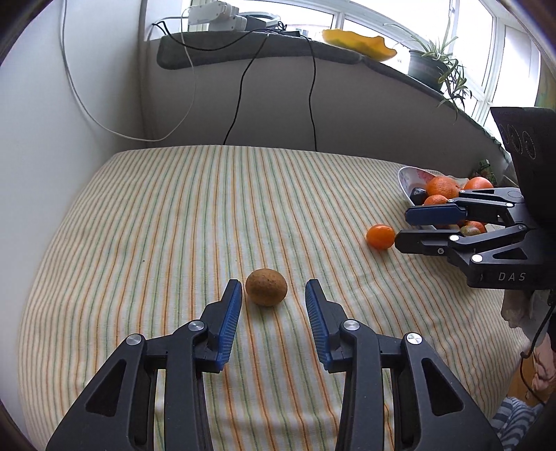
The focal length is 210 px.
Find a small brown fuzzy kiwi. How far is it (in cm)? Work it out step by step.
Pixel: (265, 285)
Opposite edges: (266, 268), (266, 306)
Size in the image = 306 − 268 = 38 px
Actual size ≈ 2.5 cm
Distance from the camera = focal length × actual size ÷ size in the image = 210 × 2.5 ÷ 38 = 13.8 cm
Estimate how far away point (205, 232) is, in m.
0.18
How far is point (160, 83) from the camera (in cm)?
31.6
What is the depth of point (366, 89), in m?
0.39
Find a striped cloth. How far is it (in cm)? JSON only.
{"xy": [151, 243], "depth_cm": 16.2}
